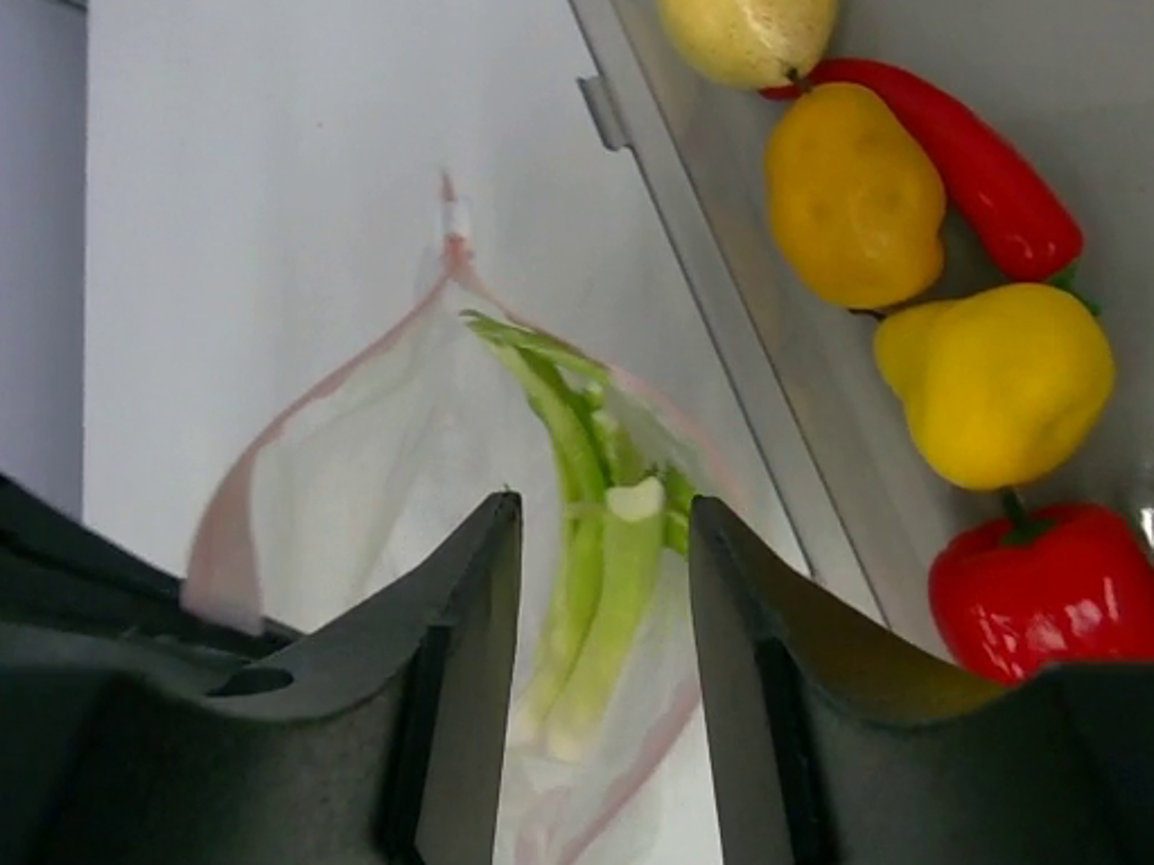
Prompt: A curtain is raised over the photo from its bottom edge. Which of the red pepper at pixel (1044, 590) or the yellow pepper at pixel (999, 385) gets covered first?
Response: The red pepper.

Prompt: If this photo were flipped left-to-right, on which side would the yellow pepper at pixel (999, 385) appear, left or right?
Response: Left.

